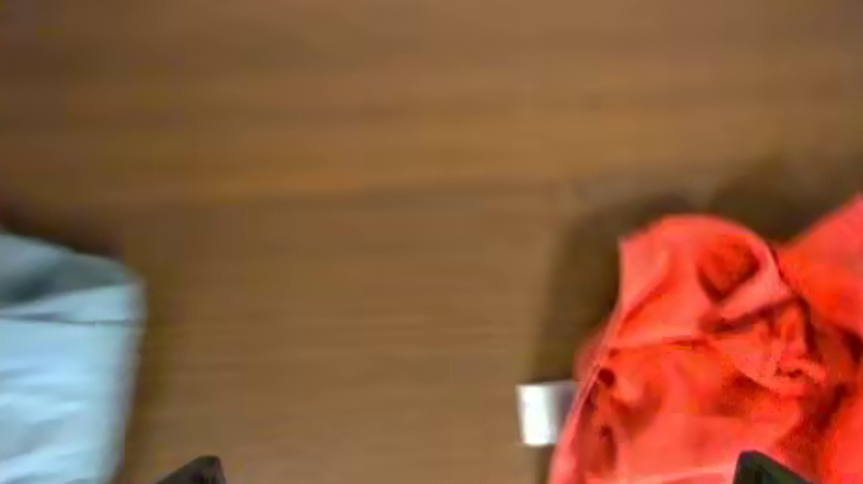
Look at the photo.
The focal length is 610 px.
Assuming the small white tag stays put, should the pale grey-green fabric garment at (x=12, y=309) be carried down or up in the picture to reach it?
down

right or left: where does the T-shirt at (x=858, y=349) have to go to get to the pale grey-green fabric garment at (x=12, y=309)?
left

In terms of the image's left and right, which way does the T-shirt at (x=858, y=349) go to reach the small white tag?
left

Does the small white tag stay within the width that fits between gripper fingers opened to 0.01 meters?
no

